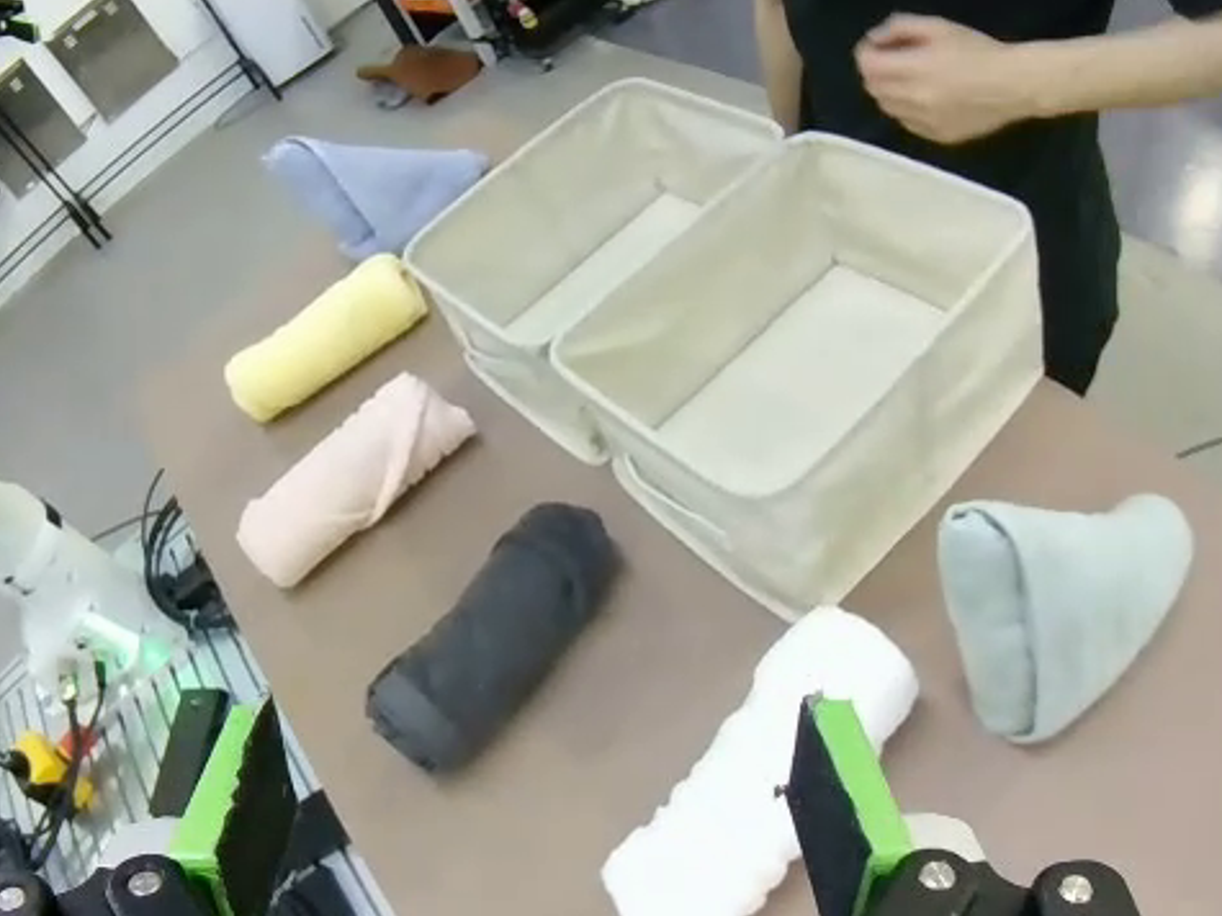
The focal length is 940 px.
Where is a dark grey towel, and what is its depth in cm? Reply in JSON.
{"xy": [448, 693], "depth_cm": 59.6}
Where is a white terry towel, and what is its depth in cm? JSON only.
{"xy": [688, 878], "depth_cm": 45.3}
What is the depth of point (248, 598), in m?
0.822
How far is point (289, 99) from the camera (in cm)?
382.4
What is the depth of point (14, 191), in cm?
362.3
